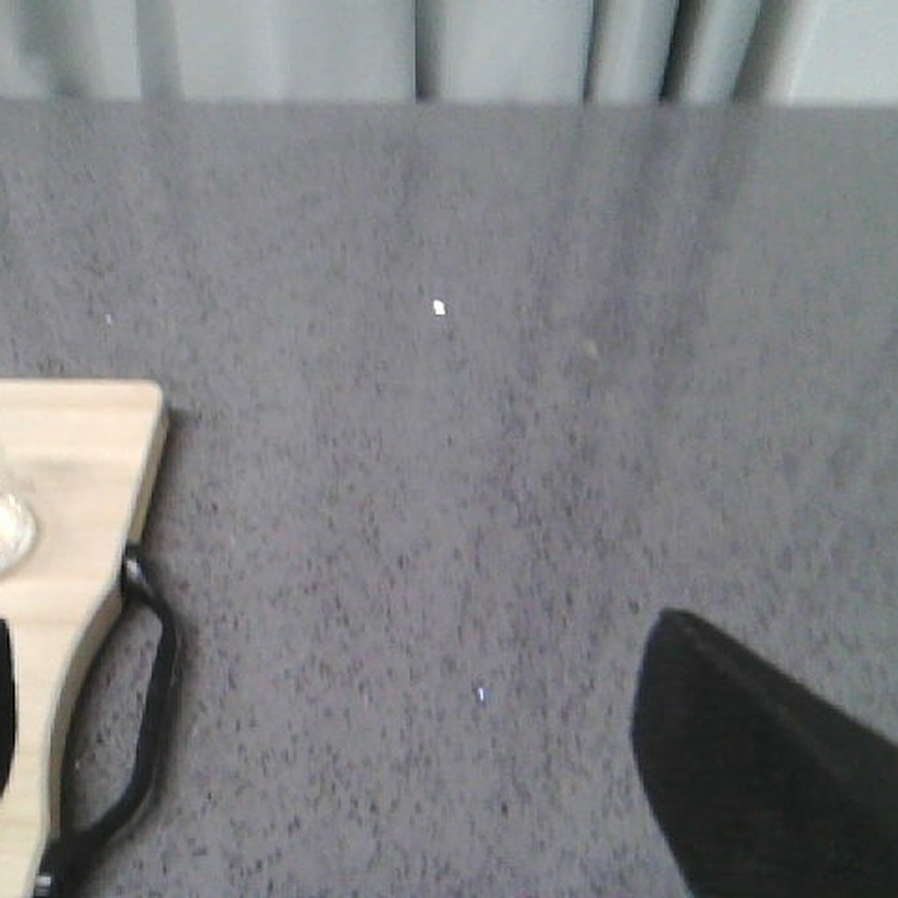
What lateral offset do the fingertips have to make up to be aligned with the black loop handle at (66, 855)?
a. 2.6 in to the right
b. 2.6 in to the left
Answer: b
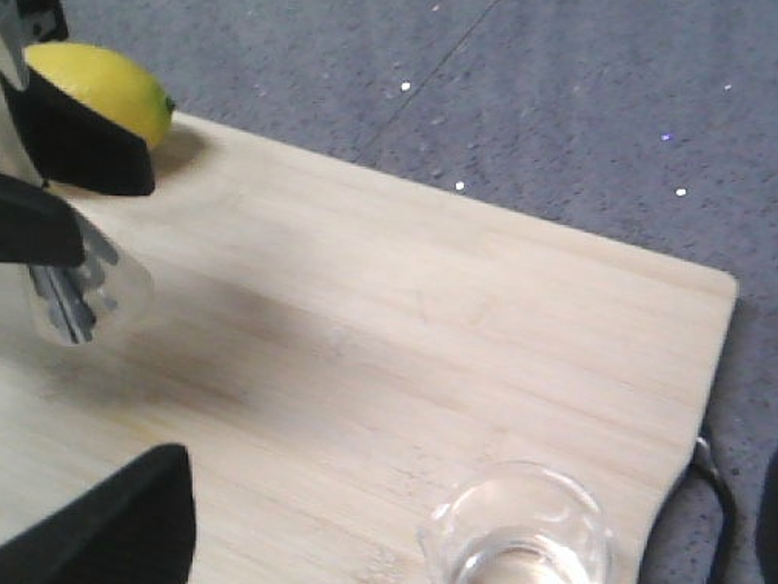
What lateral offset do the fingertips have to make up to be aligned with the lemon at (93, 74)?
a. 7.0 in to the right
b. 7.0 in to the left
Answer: b
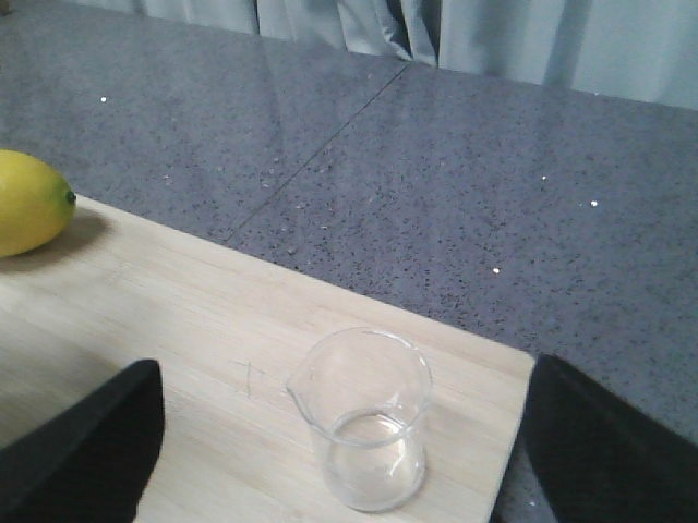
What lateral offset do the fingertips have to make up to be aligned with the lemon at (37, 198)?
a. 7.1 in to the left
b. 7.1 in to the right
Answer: a
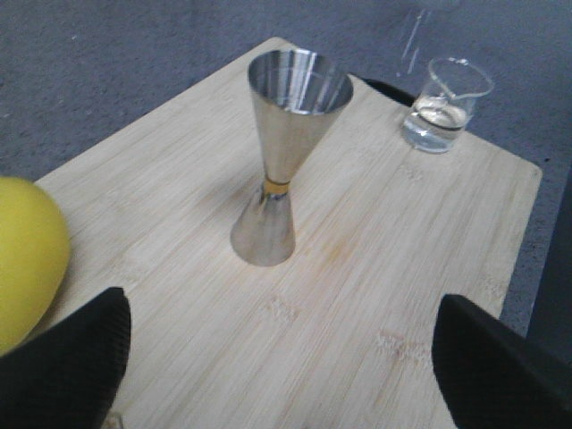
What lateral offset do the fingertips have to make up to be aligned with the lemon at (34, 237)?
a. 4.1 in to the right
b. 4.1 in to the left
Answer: b
